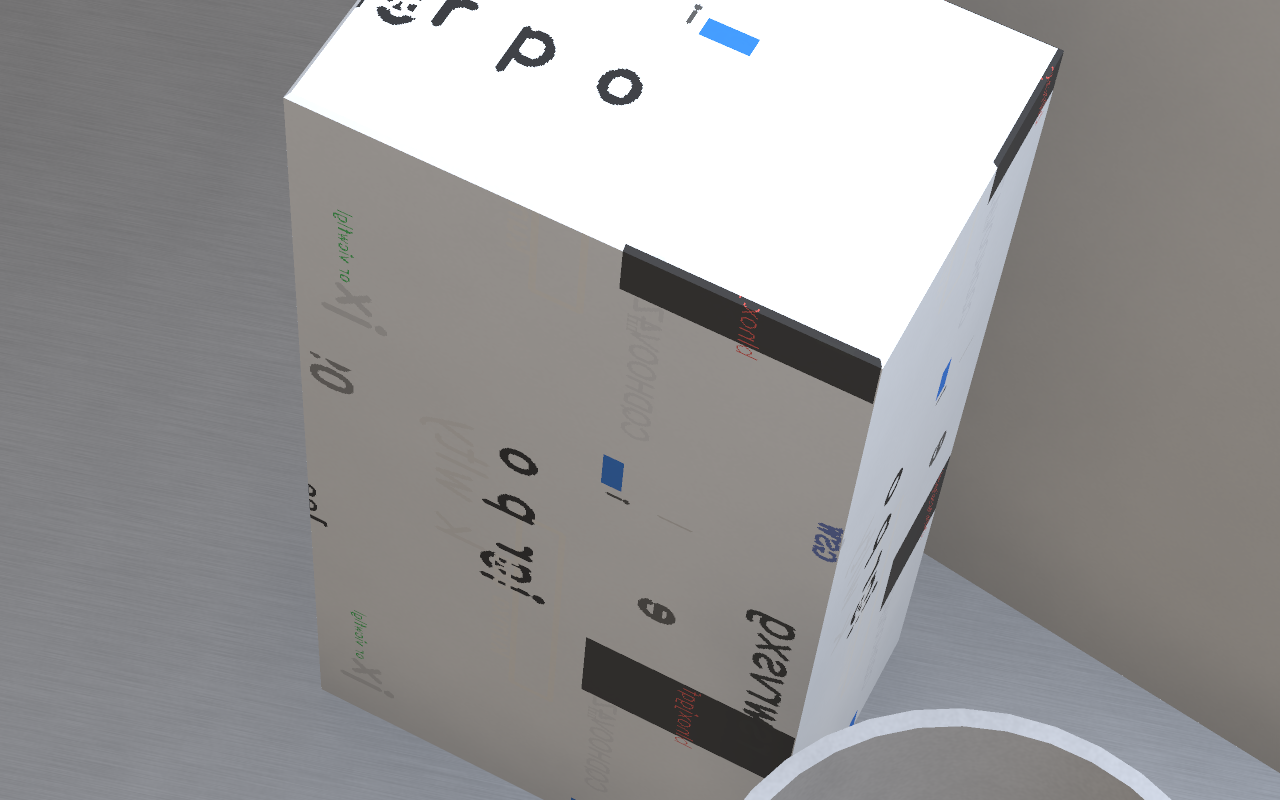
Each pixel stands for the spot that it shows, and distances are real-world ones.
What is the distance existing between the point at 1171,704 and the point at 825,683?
0.11 meters

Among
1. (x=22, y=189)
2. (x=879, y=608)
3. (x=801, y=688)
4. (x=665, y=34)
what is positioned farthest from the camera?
(x=22, y=189)

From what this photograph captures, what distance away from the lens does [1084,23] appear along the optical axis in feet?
1.48

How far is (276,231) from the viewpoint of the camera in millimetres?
622

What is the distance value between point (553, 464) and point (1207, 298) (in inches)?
4.38

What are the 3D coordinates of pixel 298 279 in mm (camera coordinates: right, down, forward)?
(-52, -18, 450)

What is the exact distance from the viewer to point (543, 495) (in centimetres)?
46.5

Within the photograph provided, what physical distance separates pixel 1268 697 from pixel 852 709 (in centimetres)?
7.7

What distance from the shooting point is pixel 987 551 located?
22.59 inches

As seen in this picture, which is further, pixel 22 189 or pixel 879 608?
pixel 22 189

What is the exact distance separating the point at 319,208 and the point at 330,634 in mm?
132

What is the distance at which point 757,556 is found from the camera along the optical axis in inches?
17.62

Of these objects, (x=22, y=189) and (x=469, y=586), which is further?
(x=22, y=189)

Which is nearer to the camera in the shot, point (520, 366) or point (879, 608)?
point (520, 366)

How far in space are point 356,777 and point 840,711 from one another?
0.09 meters

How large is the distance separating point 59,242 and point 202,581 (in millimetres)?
88

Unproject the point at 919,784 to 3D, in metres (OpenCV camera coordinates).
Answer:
(0.043, 0.059, 0.455)

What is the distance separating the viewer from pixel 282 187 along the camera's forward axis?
62.8cm

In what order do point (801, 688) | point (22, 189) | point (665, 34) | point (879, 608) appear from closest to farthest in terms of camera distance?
point (665, 34) < point (801, 688) < point (879, 608) < point (22, 189)

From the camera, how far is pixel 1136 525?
1.762 ft

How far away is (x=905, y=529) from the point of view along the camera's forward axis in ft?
1.65

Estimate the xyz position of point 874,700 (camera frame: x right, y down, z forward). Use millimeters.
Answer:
(45, 58, 570)

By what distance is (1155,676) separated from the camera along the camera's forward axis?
22.40 inches
